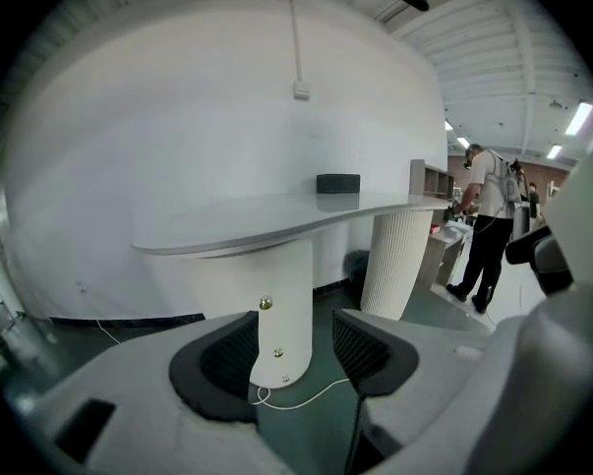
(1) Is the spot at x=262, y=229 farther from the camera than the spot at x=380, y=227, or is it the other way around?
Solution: I'd go with the spot at x=380, y=227.
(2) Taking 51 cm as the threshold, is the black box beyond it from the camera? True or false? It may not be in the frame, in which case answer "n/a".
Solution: true
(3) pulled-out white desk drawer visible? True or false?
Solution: false
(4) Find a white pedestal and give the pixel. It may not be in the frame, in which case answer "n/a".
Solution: x=285, y=287
